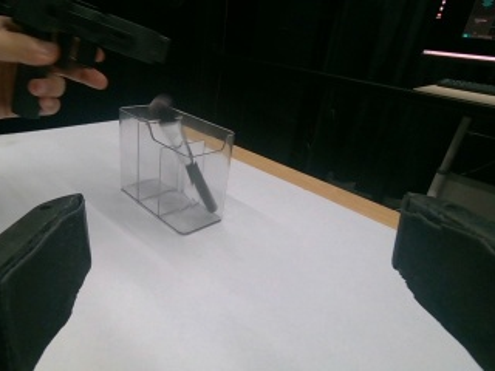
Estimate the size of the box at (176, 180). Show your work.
Physical span: about 13.9 cm
Endpoints: (176, 110), (176, 231)
Span in pixels = 231 - 110 = 121 px
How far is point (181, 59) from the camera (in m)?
1.42
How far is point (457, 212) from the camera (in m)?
0.07
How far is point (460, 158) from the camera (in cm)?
155.9
